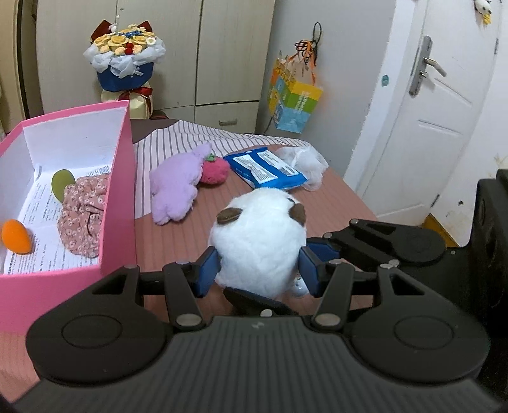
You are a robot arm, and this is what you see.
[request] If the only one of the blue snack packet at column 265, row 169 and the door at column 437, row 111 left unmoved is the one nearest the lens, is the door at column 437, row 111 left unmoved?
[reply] no
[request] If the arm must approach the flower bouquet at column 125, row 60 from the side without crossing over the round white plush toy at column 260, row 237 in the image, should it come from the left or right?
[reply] left
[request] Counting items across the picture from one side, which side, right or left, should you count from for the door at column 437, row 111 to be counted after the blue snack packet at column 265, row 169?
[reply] left
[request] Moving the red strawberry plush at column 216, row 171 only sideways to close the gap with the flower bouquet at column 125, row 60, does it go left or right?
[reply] left
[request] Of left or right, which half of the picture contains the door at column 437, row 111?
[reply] right
